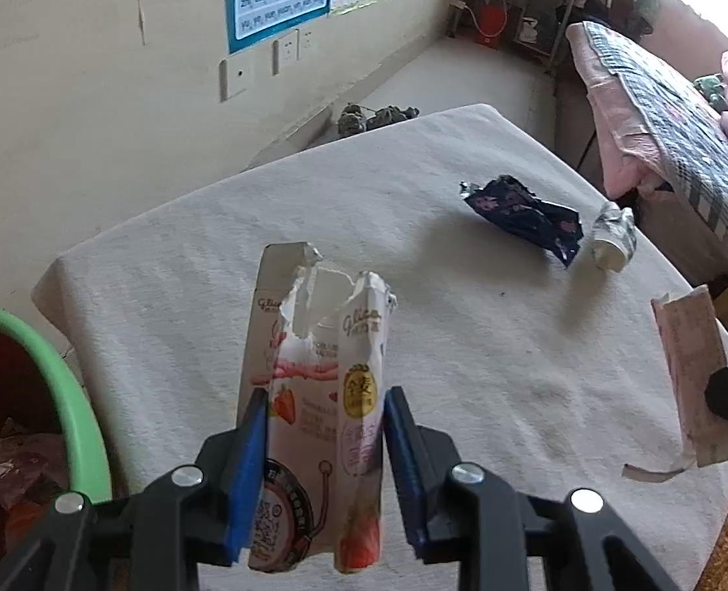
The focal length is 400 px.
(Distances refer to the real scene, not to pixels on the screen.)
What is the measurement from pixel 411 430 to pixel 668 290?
1.360ft

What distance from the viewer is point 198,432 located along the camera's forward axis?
8.18 inches

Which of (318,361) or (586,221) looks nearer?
(318,361)

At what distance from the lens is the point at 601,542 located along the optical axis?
0.053 meters

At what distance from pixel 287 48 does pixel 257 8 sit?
0.167 meters

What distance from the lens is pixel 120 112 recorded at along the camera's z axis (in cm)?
46.8

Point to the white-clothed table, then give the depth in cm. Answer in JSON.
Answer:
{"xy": [464, 345], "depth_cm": 27.2}

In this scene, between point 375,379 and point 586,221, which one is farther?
point 586,221

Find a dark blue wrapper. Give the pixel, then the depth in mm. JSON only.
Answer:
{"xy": [522, 210], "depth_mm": 317}

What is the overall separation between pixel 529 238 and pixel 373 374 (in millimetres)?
288

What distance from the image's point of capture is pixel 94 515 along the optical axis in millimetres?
60

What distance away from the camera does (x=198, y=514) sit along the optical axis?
67 millimetres

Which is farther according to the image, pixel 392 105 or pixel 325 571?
pixel 392 105

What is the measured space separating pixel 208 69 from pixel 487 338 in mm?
644

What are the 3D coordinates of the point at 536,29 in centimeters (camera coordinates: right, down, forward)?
(108.5, -159.9, 188.8)

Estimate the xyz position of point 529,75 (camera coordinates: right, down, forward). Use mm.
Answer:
(944, -1215, 1875)

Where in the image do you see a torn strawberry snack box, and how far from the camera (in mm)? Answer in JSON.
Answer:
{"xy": [316, 384], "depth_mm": 106}

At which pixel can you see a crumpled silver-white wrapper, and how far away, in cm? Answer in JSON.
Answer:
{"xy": [613, 233], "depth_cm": 31.6}

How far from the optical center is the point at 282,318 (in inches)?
4.64

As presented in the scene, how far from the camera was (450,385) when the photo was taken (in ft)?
0.829

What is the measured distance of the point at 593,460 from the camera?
23.3 centimetres
